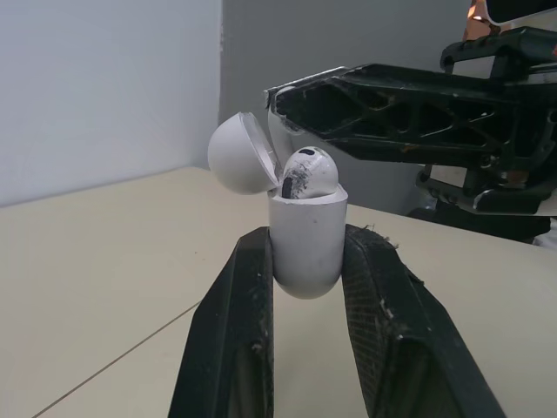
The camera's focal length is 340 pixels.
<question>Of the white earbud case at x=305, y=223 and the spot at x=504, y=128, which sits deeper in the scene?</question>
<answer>the spot at x=504, y=128</answer>
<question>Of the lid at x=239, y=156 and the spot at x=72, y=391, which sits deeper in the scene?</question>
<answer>the spot at x=72, y=391</answer>
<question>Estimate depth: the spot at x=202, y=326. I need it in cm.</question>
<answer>about 6.2 cm</answer>
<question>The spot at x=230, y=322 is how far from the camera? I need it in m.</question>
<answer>about 0.061 m</answer>
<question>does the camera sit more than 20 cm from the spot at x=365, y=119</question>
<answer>no</answer>
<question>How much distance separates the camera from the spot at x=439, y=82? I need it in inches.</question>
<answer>about 3.7 in</answer>
